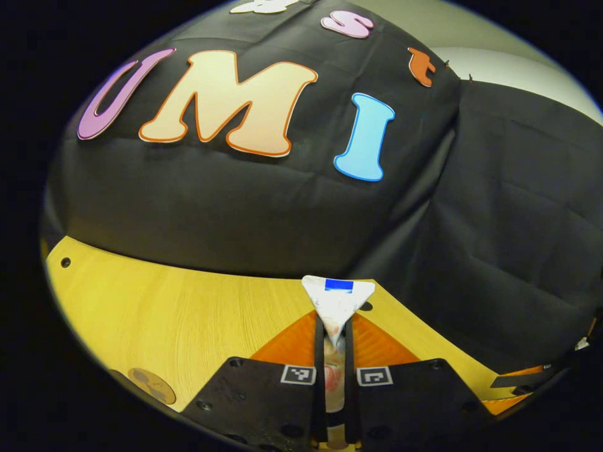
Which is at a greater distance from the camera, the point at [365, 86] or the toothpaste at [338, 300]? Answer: the point at [365, 86]
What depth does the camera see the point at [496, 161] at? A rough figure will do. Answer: approximately 397 millimeters
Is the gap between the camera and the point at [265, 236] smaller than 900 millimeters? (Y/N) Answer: Y
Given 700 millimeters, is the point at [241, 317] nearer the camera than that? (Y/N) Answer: Y
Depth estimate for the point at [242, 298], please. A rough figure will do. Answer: approximately 417 millimeters
